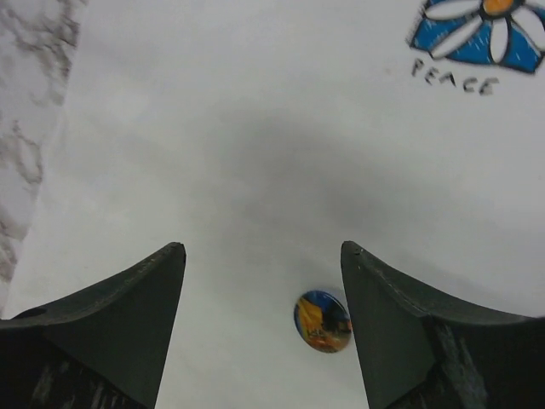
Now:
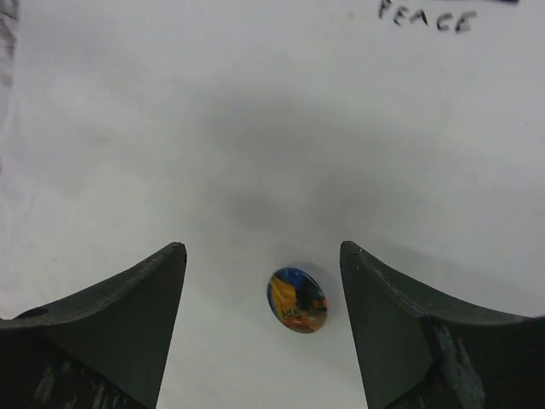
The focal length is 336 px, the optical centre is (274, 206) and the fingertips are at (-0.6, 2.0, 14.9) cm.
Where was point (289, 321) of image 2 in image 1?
[313, 341]
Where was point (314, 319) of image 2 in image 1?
[338, 340]
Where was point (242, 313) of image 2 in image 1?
[268, 331]
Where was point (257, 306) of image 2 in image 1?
[284, 326]
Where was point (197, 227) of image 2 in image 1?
[222, 243]
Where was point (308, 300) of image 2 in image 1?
[334, 322]
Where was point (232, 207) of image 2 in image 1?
[256, 225]
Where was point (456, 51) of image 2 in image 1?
[478, 109]
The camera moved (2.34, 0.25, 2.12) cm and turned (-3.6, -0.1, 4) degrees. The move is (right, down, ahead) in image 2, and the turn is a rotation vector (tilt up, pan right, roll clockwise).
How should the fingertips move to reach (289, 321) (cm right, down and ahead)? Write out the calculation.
Same point in image 1: (313, 341)
Lens distortion: small
Without the rotation = (313, 341) rotated by (3.6, 0.1, -4) degrees = (321, 314)
Disparity in x = 321 − 289 = 32 px
Pixels from centre = 321 − 274 = 47 px
Depth = (focal length × move right − pixels from centre × move ahead) / disparity = (336 × 2.34 − 47 × 2.12) / 32 = (786.24 − 99.64) / 32 = 686.6 / 32 = 21.5 cm
Right of the camera = (x − centre x) × depth / focal length = (289 − 274) × 21.5 / 336 = 1.0 cm
Down from the camera = (y − centre y) × depth / focal length = (321 − 206) × 21.5 / 336 = 7.4 cm
From the fingertips = (right, down, depth) − fingertips = (1.0, 7.4, 21.5) − (-0.6, 2.0, 14.9) = (1.6, 5.4, 6.6) cm
Between the fingers? no
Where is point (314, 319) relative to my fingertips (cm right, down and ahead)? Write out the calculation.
Same point in image 1: (338, 340)
Lens distortion: small
Without the rotation = (338, 340) rotated by (3.6, 0.1, -4) degrees = (345, 312)
Disparity in x = 345 − 314 = 31 px
Pixels from centre = 345 − 274 = 71 px
Depth = (focal length × move right − pixels from centre × move ahead) / disparity = (336 × 2.34 − 71 × 2.12) / 31 = (786.24 − 150.52) / 31 = 635.72 / 31 = 20.5 cm
Right of the camera = (x − centre x) × depth / focal length = (314 − 274) × 20.5 / 336 = 2.4 cm
Down from the camera = (y − centre y) × depth / focal length = (319 − 206) × 20.5 / 336 = 6.9 cm
From the fingertips = (right, down, depth) − fingertips = (2.4, 6.9, 20.5) − (-0.6, 2.0, 14.9) = (3.0, 4.9, 5.6) cm
Between the fingers? no
